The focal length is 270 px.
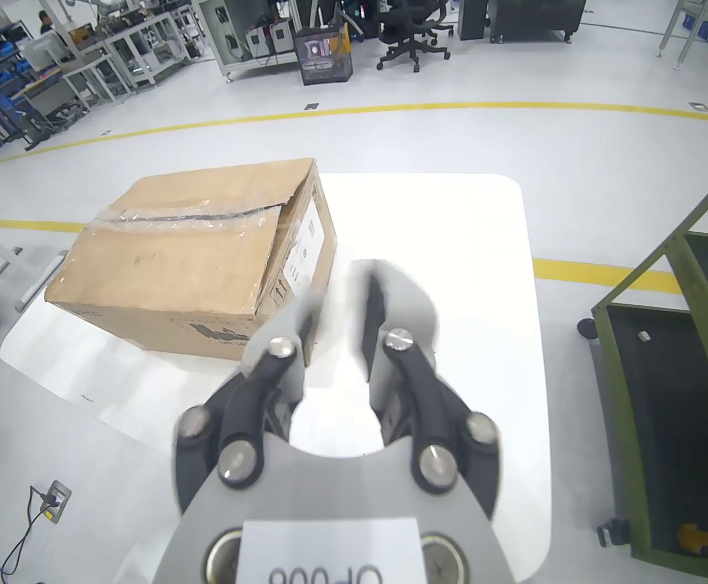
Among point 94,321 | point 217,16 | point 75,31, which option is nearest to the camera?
point 94,321

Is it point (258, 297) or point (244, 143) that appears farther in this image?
point (244, 143)

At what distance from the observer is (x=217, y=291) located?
254mm

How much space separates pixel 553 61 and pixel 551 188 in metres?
1.80

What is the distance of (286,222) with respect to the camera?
30.2 centimetres

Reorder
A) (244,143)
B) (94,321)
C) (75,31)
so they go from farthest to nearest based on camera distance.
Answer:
1. (75,31)
2. (244,143)
3. (94,321)

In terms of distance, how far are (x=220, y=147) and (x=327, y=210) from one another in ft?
7.30

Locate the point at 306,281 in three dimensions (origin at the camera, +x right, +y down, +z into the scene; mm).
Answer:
(-49, -4, 351)

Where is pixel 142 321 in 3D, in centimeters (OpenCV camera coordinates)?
(-23.0, 4.2, 30.0)

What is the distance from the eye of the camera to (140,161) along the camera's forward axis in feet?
7.47

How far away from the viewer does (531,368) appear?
0.31m

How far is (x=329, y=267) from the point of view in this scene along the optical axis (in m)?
0.44

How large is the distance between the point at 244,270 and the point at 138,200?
0.27 m

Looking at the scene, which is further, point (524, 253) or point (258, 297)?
point (524, 253)

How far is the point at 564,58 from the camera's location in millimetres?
2063

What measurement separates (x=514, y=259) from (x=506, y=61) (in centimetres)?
292.6

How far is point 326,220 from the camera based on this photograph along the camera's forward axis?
40.7cm

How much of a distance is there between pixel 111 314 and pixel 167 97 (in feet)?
14.22

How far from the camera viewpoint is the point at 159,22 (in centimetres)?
372.1

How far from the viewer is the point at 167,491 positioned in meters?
0.85

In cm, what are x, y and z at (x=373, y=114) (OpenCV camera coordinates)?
(23.1, -132.2, 201.3)

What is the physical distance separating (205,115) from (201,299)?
10.398 ft
